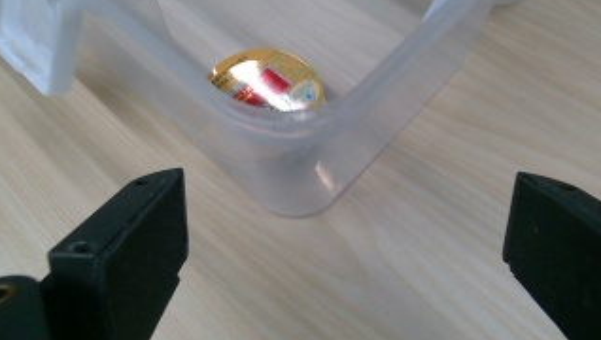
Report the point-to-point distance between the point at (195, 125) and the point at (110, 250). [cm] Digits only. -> 18.9
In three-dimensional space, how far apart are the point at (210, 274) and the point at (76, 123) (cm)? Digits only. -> 12.7
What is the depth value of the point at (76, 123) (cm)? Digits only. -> 24.8
